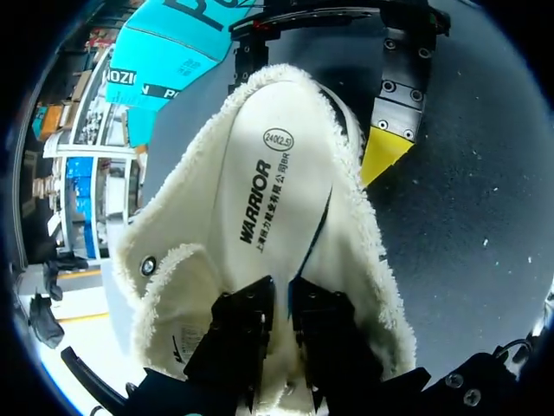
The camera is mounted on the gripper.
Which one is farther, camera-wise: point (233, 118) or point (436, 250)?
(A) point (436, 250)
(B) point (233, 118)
(B) point (233, 118)
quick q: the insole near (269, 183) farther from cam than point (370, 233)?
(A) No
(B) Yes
(B) Yes
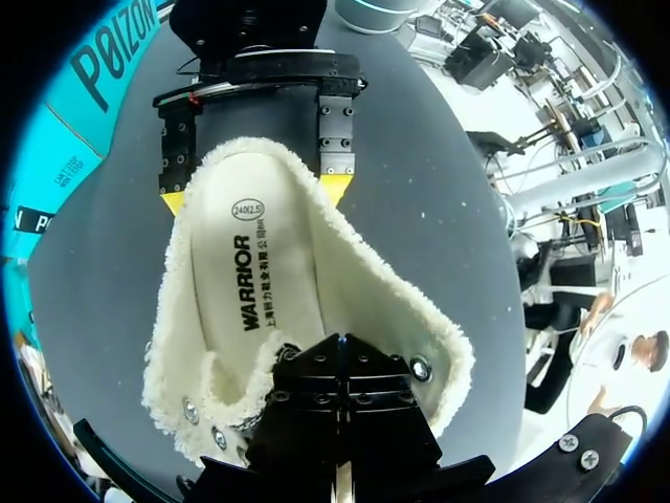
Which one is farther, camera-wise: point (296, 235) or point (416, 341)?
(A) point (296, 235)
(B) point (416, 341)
(A) point (296, 235)
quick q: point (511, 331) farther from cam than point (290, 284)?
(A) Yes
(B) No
(A) Yes
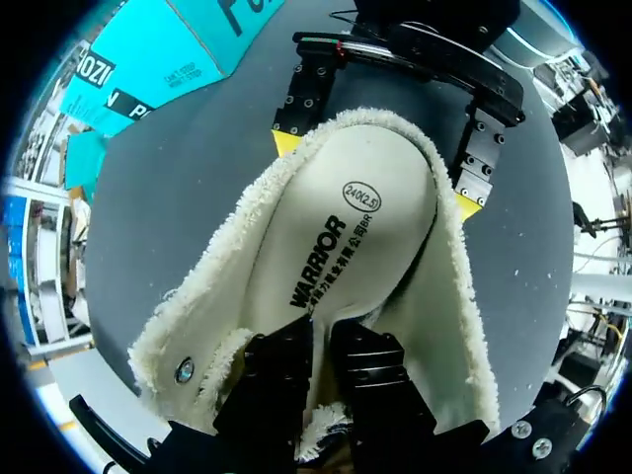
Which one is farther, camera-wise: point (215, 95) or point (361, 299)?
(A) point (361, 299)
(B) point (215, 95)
(B) point (215, 95)
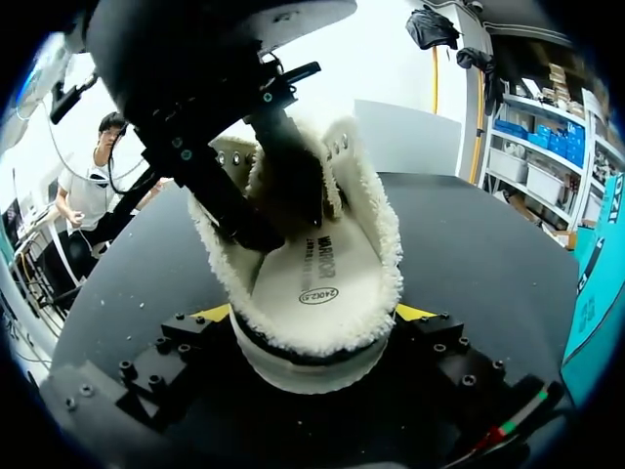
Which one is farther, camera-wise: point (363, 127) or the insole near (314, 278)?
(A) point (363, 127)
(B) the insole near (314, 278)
(A) point (363, 127)
